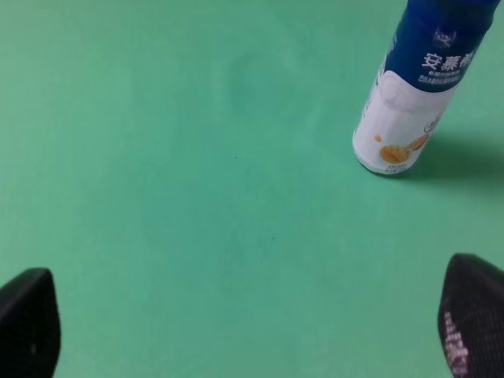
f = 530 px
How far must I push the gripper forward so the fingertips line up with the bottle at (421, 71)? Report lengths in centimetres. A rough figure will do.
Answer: about 18 centimetres
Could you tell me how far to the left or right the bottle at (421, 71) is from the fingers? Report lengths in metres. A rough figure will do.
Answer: 0.10 metres to the right
